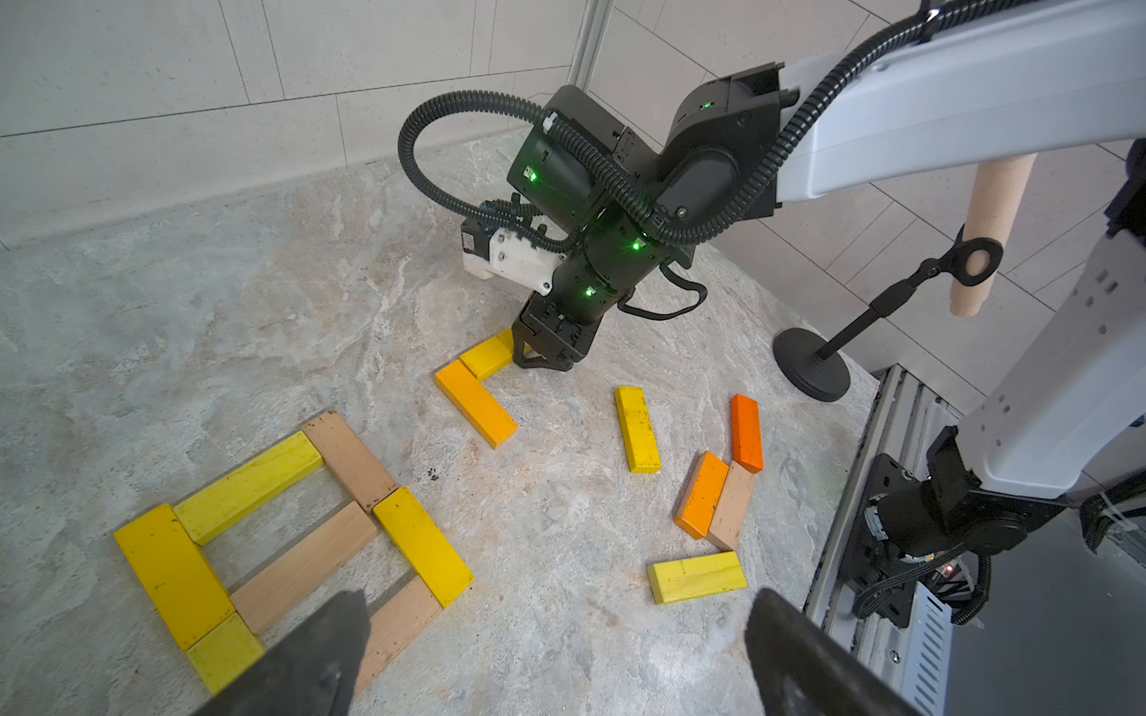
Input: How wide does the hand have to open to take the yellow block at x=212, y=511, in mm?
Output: 32 millimeters.
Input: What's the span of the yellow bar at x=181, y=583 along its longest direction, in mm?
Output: 88 millimeters.
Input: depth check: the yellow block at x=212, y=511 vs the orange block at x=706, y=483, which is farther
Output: The orange block.
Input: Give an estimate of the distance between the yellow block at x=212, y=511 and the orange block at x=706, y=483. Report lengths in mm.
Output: 412 millimeters.
